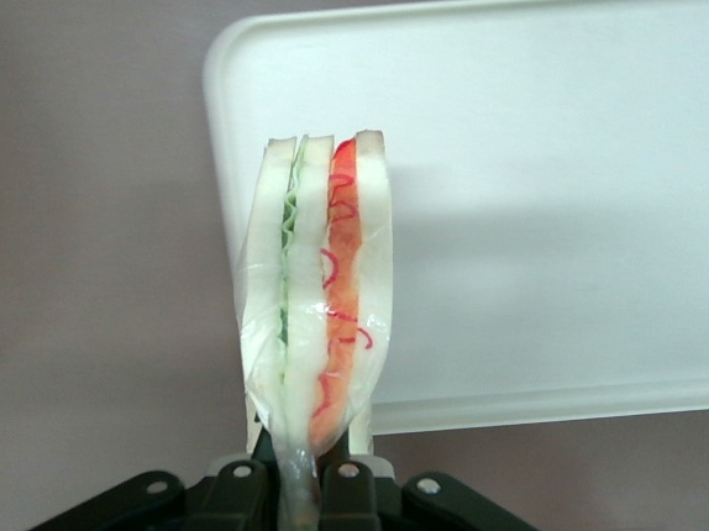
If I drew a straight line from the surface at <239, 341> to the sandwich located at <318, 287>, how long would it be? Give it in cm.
19.2 cm

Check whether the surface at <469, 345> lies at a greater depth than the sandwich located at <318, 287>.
yep

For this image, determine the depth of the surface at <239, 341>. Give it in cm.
32.3 cm

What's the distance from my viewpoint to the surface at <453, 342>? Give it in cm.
32.6 cm

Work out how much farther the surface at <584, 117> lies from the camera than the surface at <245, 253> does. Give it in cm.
13.2 cm

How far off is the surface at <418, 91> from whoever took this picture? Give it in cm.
28.2 cm

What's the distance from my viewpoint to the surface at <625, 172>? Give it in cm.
29.8 cm

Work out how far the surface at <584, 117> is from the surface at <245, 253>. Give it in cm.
23.3 cm

